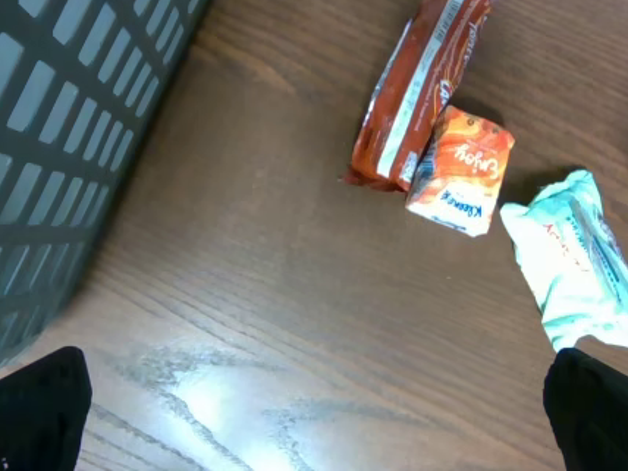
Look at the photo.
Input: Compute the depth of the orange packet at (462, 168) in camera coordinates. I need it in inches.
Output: The depth is 12.0 in.
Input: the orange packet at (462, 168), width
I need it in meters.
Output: It's about 0.052 m across.
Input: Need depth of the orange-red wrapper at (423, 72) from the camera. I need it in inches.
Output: Maybe 12.3 in.
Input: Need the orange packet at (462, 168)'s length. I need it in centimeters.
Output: It comes to about 7.3 cm.
